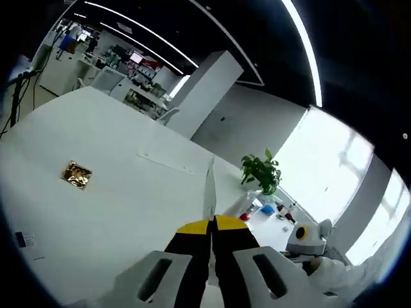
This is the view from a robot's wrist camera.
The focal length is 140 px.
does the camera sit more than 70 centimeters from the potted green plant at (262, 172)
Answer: Yes
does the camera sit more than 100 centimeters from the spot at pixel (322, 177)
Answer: Yes
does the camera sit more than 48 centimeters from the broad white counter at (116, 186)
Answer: No
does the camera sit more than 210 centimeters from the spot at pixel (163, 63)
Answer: Yes
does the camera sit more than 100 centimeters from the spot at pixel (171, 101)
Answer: Yes
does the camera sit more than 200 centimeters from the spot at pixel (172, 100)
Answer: Yes
